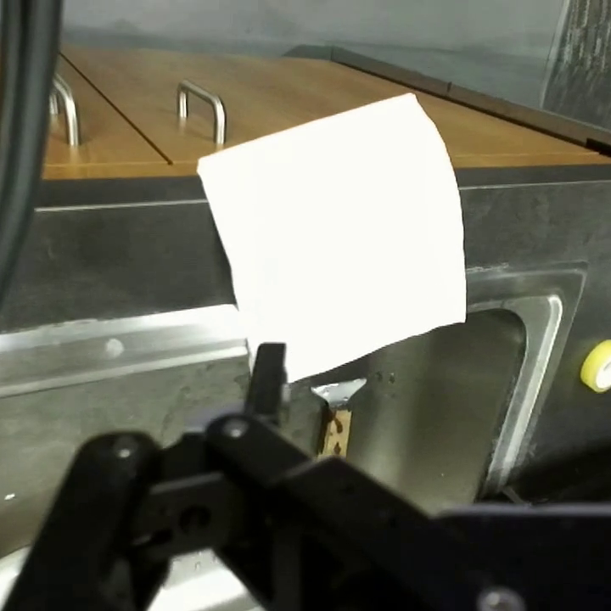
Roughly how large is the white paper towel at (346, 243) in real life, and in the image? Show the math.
Physical size ≈ 14.3 cm
Endpoints: (310, 123), (378, 348)
Size in the image = √((378 − 310)² + (348 − 123)²) = 235 px
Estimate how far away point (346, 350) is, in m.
0.38
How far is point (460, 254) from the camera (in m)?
0.39
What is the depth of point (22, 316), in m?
0.27
